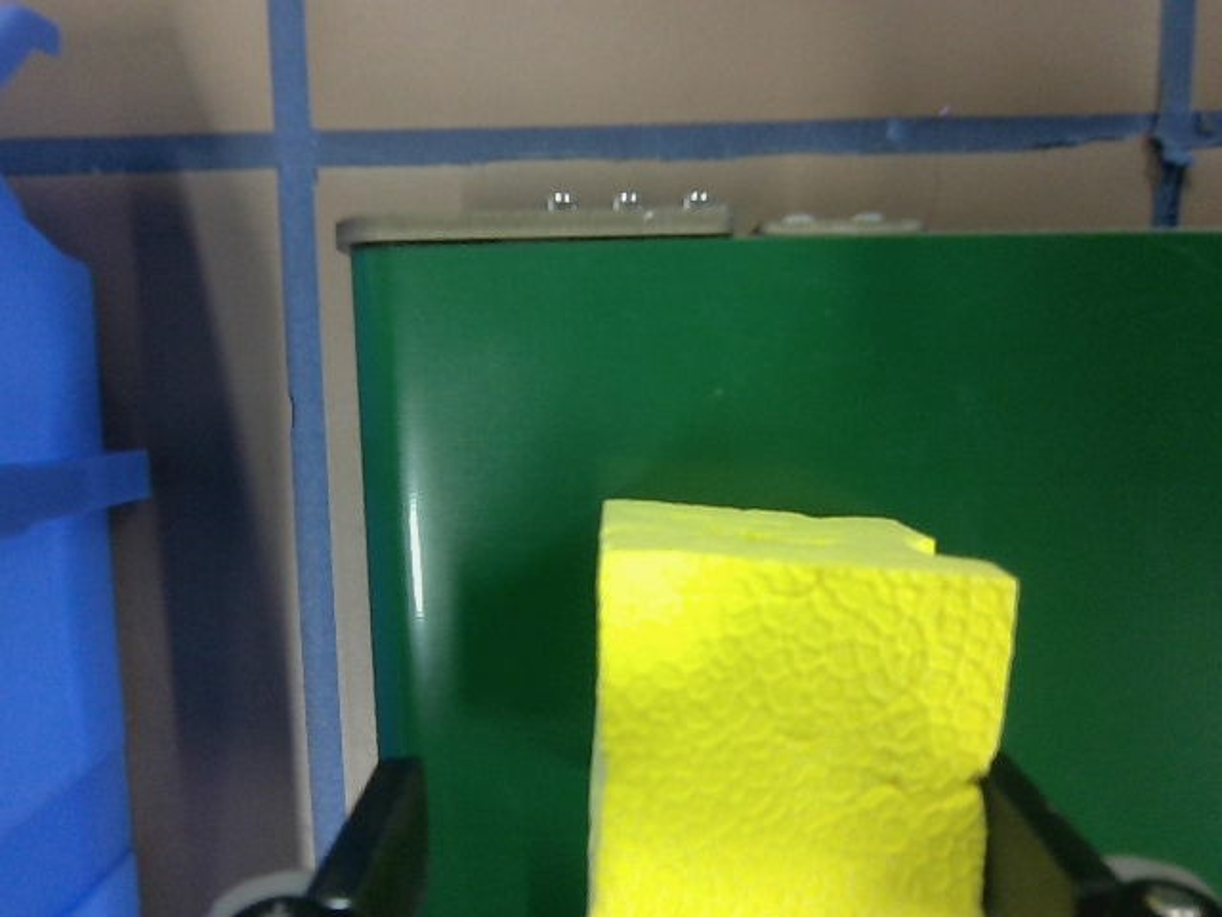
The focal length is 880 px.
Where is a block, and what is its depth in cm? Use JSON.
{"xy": [793, 725], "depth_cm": 13.1}
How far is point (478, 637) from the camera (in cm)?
18.3
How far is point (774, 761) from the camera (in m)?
0.13
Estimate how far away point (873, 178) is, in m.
0.24
